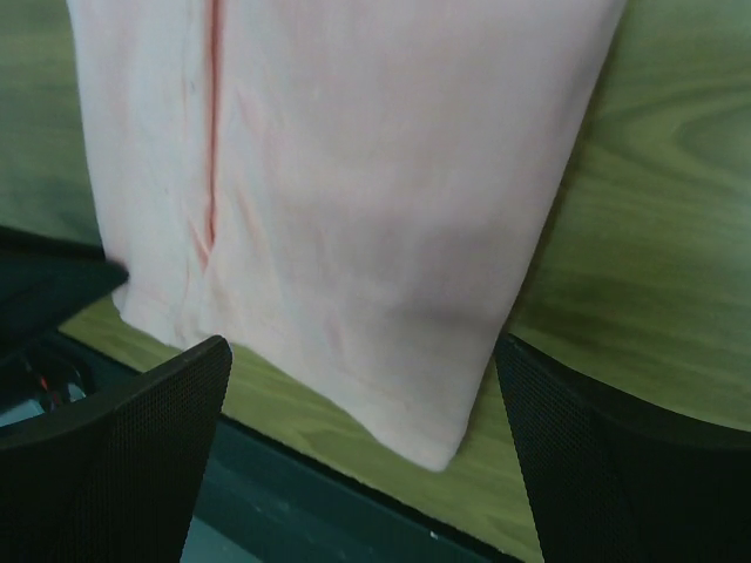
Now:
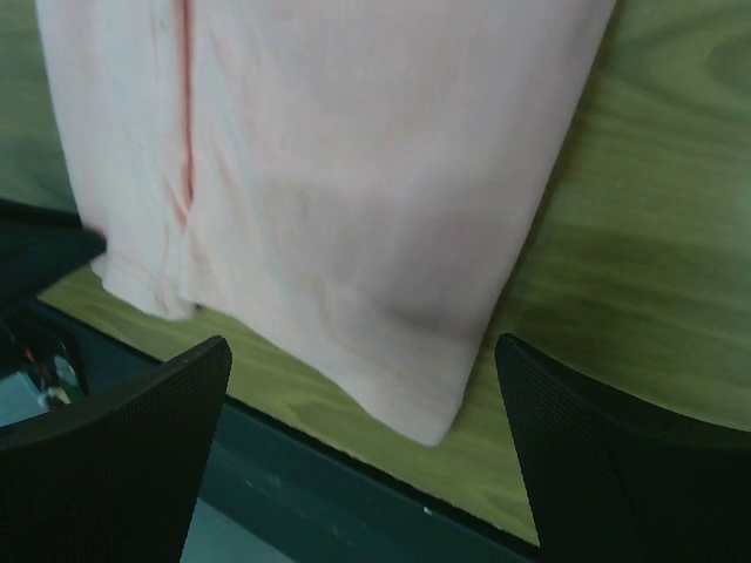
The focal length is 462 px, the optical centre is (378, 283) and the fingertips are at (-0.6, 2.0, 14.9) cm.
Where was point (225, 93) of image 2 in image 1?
[249, 147]
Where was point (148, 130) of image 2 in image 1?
[174, 177]
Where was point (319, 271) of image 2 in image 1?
[333, 307]
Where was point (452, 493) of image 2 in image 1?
[457, 517]
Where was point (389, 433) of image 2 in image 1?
[397, 459]
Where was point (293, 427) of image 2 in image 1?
[305, 454]
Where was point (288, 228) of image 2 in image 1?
[304, 267]
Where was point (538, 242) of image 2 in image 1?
[543, 267]
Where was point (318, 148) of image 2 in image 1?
[334, 195]
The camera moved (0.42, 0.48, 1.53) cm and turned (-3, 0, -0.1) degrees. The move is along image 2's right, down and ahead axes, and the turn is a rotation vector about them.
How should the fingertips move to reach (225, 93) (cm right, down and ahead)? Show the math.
Match in image 1: (249, 147)
Lens distortion: small
With the camera's turn undone = (249, 147) rotated by (3, 0, 0.1) degrees = (247, 120)
Disparity in y = 120 - 93 = 27 px
Pixels from centre = 120 - 283 = -163 px
Depth = (focal length * move down - pixels from centre * move ahead) / disparity = (462 * 0.48 - (-163) * 1.53) / 27 = (221.76 - (-249.39)) / 27 = 471.15 / 27 = 17.4 cm
Right of the camera = (x - centre x) * depth / focal length = (225 - 378) * 17.4 / 462 = -5.8 cm
Down from the camera = (y - centre y) * depth / focal length = (93 - 283) * 17.4 / 462 = -7.2 cm
Offset = (right, down, depth) - fingertips = (-5.8, -7.2, 17.4) - (-0.6, 2.0, 14.9) = (-5.2, -9.2, 2.5) cm
Between the fingers? no
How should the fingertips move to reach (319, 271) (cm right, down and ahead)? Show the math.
Match in image 1: (333, 307)
Lens distortion: small
With the camera's turn undone = (333, 307) rotated by (3, 0, 0.1) degrees = (333, 283)
Disparity in x = 333 - 319 = 14 px
Pixels from centre = 333 - 378 = -45 px
Depth = (focal length * move right - pixels from centre * move ahead) / disparity = (462 * 0.42 - (-45) * 1.53) / 14 = (194.04 - (-68.85)) / 14 = 262.89 / 14 = 18.8 cm
Right of the camera = (x - centre x) * depth / focal length = (319 - 378) * 18.8 / 462 = -2.4 cm
Down from the camera = (y - centre y) * depth / focal length = (271 - 283) * 18.8 / 462 = -0.5 cm
Offset = (right, down, depth) - fingertips = (-2.4, -0.5, 18.8) - (-0.6, 2.0, 14.9) = (-1.8, -2.5, 3.9) cm
Between the fingers? no
